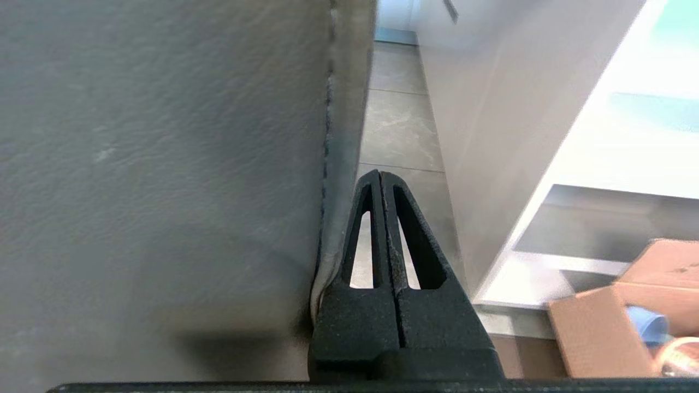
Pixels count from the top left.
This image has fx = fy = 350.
How far from the camera would you say point (420, 108) is? Round it. Use a full sentence.
The distance from the camera to point (420, 108) is 1.51m.
How far from the camera would you say point (612, 297) is? Round it. Use a full sentence.
The distance from the camera to point (612, 297) is 0.69m.
How far from the camera would you say the cardboard box at (617, 322) is? Round it. Use a full sentence.
The distance from the camera to the cardboard box at (617, 322) is 0.66m.
How far from the camera would you say point (373, 163) is? Round it. Use a full sentence.
The distance from the camera to point (373, 163) is 1.25m.
